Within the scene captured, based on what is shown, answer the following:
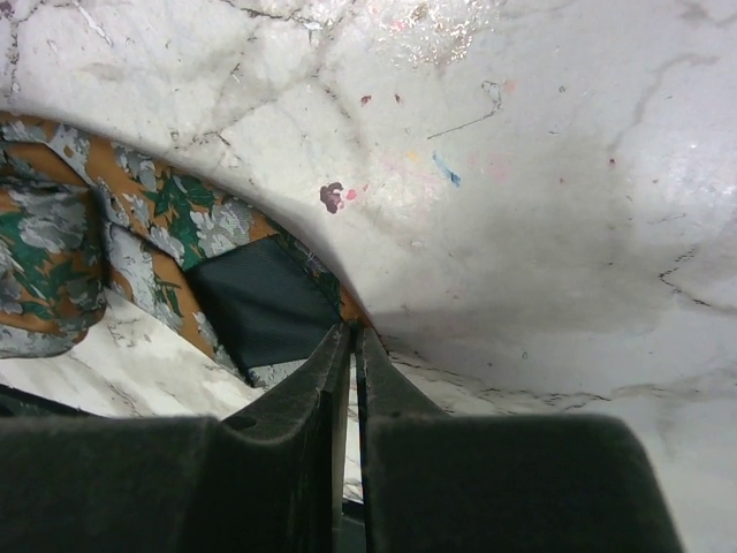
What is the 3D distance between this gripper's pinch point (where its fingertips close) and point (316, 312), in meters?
0.016

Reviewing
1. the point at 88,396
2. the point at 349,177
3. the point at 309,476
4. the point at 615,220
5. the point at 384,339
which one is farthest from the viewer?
the point at 88,396

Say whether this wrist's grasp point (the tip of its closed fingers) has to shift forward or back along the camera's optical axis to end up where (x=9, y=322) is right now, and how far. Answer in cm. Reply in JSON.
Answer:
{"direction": "forward", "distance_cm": 2.6}

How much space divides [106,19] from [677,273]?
0.178 metres

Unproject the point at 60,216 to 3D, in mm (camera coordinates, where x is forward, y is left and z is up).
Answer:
(161, 113, 23)

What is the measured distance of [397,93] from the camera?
11.3 centimetres

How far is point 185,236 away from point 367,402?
0.327 feet

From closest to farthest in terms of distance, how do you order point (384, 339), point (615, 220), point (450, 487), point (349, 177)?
point (450, 487) → point (615, 220) → point (349, 177) → point (384, 339)

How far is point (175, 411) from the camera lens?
23.3cm

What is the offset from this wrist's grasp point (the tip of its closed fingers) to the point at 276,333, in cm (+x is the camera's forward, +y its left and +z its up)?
(1.4, 2.8, 0.0)

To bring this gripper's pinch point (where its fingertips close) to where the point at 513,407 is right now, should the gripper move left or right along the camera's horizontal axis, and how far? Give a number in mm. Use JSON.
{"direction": "right", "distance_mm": 50}

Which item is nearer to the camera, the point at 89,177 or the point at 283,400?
the point at 283,400

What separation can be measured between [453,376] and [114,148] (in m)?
0.140

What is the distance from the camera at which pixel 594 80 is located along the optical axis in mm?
94

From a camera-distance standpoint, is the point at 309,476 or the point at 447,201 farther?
the point at 447,201

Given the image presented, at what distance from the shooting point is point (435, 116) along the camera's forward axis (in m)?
0.112

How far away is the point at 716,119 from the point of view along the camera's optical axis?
0.292ft

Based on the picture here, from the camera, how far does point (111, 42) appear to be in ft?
0.470

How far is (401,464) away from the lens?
3.7cm

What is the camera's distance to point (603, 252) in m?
0.109

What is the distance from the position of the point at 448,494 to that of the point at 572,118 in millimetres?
94

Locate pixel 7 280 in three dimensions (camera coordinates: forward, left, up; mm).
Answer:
(166, 136, 0)

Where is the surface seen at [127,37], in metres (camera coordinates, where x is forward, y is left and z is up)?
(0.140, 0.077, 0.076)

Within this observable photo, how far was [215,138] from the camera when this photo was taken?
14.3cm

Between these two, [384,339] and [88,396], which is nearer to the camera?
[384,339]

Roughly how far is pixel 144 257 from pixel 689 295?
0.174 m

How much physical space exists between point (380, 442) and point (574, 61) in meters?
0.092
